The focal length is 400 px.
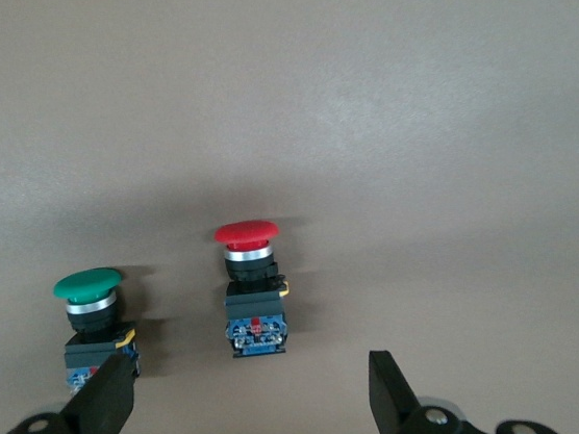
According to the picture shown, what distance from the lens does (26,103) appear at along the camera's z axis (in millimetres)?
247

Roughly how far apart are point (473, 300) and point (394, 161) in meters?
0.11

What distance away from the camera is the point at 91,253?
261mm

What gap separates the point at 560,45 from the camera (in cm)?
24.7

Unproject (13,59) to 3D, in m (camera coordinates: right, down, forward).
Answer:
(-0.173, -0.098, 0.243)

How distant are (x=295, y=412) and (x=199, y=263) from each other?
4.84 inches

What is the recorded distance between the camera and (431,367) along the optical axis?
0.902 ft

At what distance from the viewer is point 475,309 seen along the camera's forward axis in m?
0.27

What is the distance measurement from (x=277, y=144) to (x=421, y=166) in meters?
0.09

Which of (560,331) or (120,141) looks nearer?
(120,141)

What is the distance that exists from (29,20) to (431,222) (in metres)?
0.28

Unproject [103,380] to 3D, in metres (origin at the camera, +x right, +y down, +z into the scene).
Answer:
(-0.059, 0.052, 0.126)

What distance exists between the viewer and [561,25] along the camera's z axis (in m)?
0.25

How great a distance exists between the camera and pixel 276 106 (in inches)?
9.84

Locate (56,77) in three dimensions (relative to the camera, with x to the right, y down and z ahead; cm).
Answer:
(-14.6, -8.7, 24.5)

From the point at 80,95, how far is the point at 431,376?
29.4 cm

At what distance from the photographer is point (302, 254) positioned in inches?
10.37

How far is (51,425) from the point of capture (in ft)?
0.34

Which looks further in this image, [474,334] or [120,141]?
[474,334]

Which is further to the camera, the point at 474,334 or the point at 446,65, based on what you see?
the point at 474,334

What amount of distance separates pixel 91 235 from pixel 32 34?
5.11 inches
